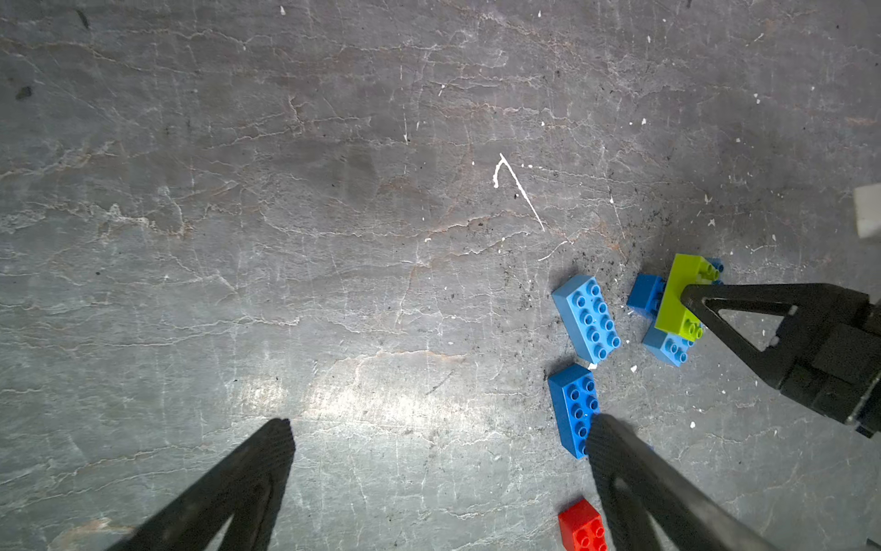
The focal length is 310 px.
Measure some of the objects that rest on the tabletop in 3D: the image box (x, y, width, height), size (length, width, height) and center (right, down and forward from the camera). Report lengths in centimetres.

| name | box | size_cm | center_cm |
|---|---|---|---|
| light blue toy brick | [552, 275, 69, 89] | [6.8, 3.7, 2.5] | [11.9, 3.3, 26.1] |

